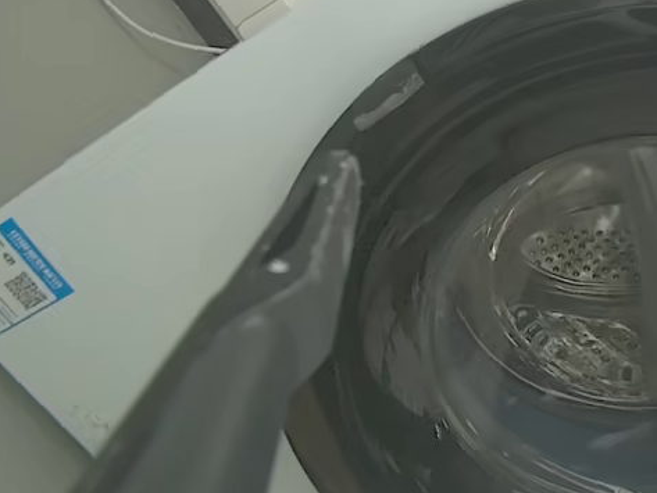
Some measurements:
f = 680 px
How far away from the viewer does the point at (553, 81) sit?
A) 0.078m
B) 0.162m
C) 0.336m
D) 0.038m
C) 0.336m
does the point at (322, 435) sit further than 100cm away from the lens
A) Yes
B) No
B) No
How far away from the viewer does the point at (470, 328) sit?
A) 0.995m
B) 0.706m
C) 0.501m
C) 0.501m
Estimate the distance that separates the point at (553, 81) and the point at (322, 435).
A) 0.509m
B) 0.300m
B) 0.300m
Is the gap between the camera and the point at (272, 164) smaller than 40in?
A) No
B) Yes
B) Yes
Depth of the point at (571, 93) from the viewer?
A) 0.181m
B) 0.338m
B) 0.338m
